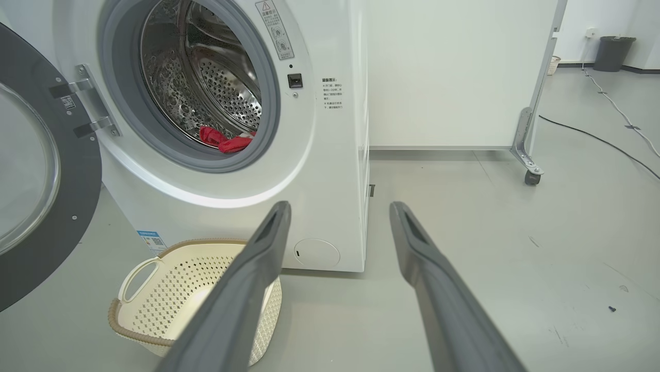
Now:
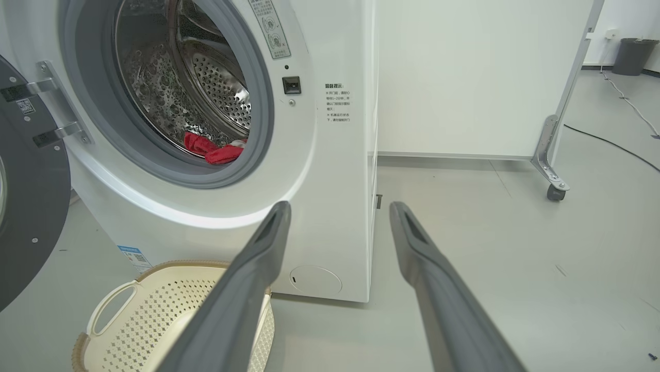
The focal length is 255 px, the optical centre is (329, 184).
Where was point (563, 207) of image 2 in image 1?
[539, 191]
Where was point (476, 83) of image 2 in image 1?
[457, 80]
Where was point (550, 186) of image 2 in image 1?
[527, 171]
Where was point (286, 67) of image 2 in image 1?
[291, 66]
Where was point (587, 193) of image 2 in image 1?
[562, 178]
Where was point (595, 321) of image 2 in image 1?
[564, 283]
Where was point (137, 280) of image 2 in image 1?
[159, 256]
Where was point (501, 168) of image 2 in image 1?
[484, 158]
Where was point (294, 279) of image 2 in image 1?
[297, 253]
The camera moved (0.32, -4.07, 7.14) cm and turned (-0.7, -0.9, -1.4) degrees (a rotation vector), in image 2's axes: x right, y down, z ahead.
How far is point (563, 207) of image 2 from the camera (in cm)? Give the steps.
In image 1: (539, 191)
Lens distortion: too large to triangulate
Depth by eye ≈ 73.4 cm
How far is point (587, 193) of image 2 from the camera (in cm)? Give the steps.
In image 1: (562, 178)
Lens distortion: too large to triangulate
Depth by eye ≈ 77.9 cm
